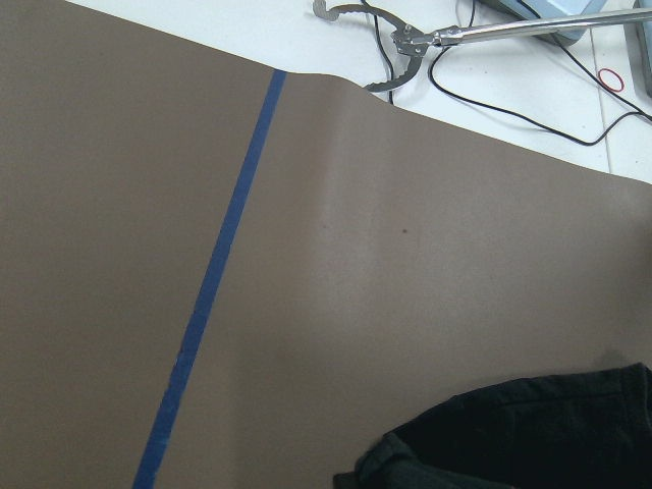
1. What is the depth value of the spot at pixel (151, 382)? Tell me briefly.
The camera sees the spot at pixel (151, 382) at a depth of 26.2 cm.
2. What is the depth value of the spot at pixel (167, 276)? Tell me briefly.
The camera sees the spot at pixel (167, 276) at a depth of 29.0 cm.
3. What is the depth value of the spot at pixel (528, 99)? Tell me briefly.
The camera sees the spot at pixel (528, 99) at a depth of 60.7 cm.
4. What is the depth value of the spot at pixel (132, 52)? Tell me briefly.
The camera sees the spot at pixel (132, 52) at a depth of 35.9 cm.
